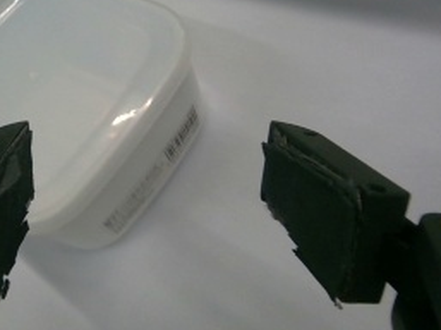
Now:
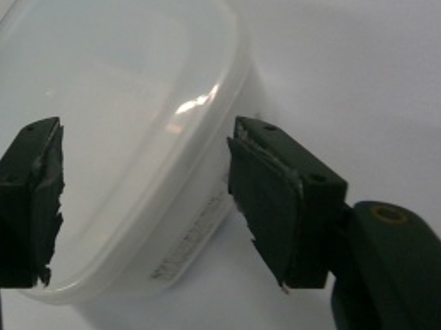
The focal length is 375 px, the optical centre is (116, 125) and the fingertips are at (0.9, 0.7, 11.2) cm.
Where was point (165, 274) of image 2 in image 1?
[114, 225]
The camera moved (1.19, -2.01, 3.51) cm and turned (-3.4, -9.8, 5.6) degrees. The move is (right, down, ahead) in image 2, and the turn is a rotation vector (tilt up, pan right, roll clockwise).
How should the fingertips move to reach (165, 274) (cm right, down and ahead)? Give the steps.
In image 1: (114, 225)
Lens distortion: small
Corrected for the turn = (114, 225) rotated by (3.4, 9.8, -5.6) degrees = (187, 199)
Shift in y = 199 - 274 = -75 px
Pixels from centre = 199 - 125 = 74 px
Depth = (focal length × move down - pixels from centre × move ahead) / shift = (375 × (-2.01) - 74 × 3.51) / (-75) = (-753.75 - 259.74) / (-75) = -1013.49 / (-75) = 13.5 cm
Right of the camera = (x - centre x) × depth / focal length = (165 - 116) × 13.5 / 375 = 1.8 cm
Down from the camera = (y - centre y) × depth / focal length = (274 - 125) × 13.5 / 375 = 5.4 cm
From the fingertips = (right, down, depth) - fingertips = (1.8, 5.4, 13.5) - (0.9, 0.7, 11.2) = (0.9, 4.7, 2.3) cm
Between the fingers? no
